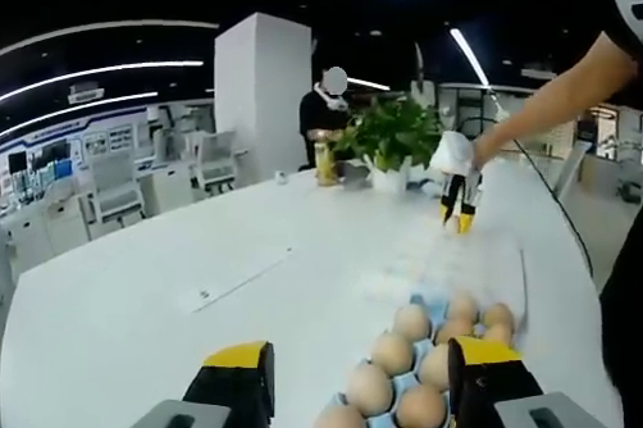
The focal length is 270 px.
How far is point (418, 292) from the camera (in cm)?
33.9
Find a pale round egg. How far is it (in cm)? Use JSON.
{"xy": [368, 391], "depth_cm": 18.3}
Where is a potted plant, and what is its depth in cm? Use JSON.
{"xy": [396, 133], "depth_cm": 75.9}
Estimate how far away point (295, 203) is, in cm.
83.2
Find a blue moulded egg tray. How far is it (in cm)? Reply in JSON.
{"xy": [382, 426], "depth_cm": 16.0}
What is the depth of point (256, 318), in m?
0.330
